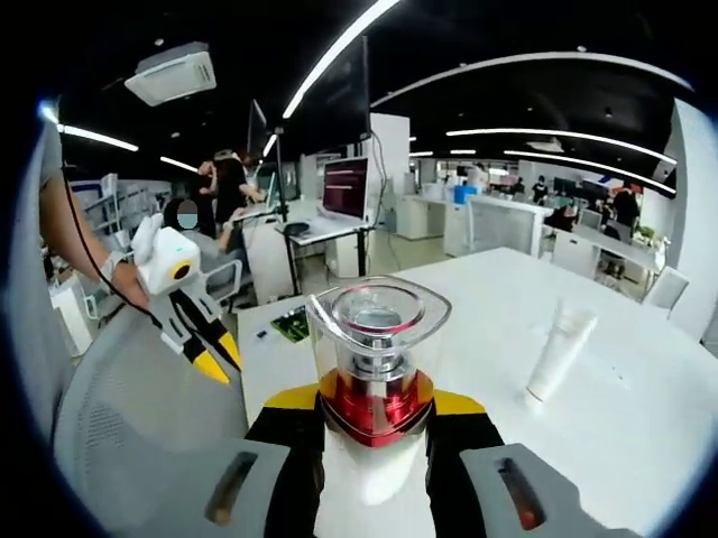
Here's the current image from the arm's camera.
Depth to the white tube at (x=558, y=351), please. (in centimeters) approximately 21.8 cm
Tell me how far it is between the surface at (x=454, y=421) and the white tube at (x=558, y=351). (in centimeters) approximately 24.5 cm
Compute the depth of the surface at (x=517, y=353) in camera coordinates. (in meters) approximately 0.383 m
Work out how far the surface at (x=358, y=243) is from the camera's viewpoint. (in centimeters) approximately 101.8 cm
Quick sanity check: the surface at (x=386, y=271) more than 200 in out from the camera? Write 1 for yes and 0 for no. 0
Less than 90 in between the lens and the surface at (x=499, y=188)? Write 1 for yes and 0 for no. 0
